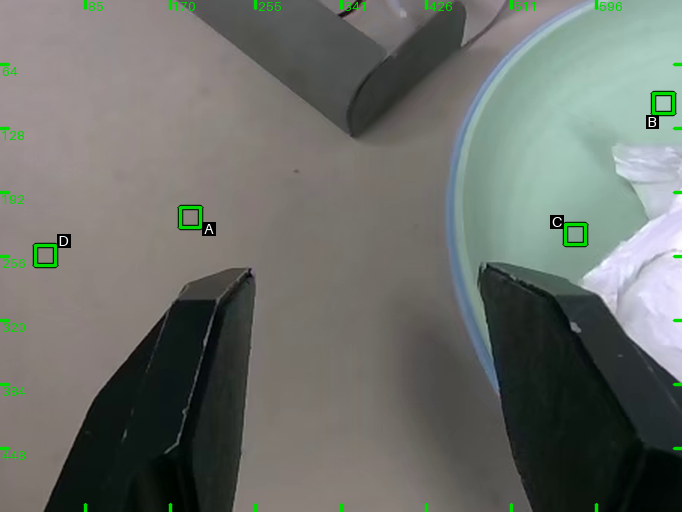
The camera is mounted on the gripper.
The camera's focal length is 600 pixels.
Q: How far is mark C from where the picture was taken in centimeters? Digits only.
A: 13.7
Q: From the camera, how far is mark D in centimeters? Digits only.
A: 14.4
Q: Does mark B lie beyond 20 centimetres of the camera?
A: no
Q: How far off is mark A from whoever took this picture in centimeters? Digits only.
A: 15.1
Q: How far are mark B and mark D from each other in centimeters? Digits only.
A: 16.4
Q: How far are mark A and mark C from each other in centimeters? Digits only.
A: 9.3
